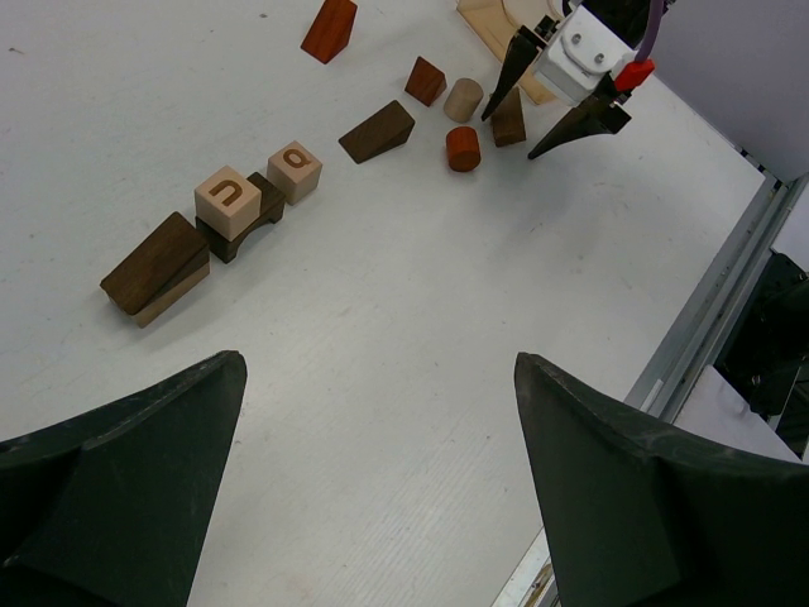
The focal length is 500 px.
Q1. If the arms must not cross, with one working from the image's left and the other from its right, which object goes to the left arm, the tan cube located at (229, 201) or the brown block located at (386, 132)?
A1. The tan cube.

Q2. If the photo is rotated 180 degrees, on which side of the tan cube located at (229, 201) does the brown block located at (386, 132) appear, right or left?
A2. Left.

